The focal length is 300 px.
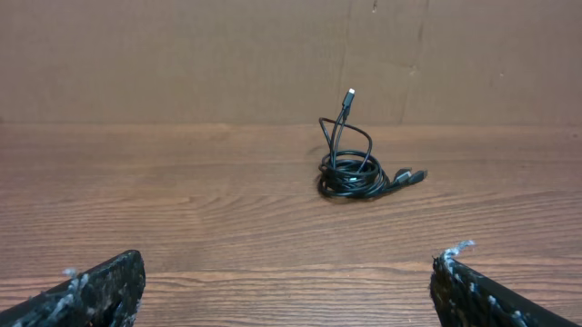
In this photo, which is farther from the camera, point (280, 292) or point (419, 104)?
point (419, 104)

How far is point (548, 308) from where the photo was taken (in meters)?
0.27

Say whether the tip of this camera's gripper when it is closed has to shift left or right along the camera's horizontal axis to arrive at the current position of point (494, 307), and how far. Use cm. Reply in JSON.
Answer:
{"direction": "right", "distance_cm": 4.8}

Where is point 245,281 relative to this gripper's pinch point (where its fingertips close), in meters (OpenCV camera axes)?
(-0.043, 0.079, 0.190)

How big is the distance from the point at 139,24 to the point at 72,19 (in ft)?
0.36

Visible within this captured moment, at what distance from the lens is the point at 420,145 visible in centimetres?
55.0

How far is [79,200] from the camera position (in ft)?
1.25

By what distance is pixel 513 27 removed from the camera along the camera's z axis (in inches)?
22.16

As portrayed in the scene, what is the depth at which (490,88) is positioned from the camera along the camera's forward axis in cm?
62.0

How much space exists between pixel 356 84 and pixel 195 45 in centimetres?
31.7

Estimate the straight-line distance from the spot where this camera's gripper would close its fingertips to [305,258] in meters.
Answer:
0.23

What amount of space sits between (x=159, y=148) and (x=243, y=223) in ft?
0.82

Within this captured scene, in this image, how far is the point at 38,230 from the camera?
1.087 ft

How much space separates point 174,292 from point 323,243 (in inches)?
6.24

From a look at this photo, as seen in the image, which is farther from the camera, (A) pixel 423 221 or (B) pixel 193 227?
(A) pixel 423 221

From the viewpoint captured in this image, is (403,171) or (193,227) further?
(403,171)

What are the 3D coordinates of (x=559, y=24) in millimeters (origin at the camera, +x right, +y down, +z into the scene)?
(518, -272, 566)

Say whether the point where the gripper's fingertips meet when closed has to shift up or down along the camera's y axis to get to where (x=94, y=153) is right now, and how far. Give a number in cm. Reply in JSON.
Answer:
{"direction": "up", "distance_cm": 5.3}

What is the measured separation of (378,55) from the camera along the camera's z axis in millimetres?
570

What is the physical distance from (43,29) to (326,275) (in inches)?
24.16

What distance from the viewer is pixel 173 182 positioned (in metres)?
0.42

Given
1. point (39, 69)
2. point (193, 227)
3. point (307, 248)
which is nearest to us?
point (307, 248)

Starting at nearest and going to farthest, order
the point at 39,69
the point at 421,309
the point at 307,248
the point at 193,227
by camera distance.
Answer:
the point at 421,309
the point at 307,248
the point at 193,227
the point at 39,69

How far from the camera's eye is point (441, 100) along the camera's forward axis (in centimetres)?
62.4

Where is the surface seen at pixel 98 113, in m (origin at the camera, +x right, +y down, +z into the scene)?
(-0.382, -0.102, 0.581)

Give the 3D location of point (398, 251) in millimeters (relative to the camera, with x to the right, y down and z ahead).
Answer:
(119, 96, 325)

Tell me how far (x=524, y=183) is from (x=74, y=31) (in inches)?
30.92
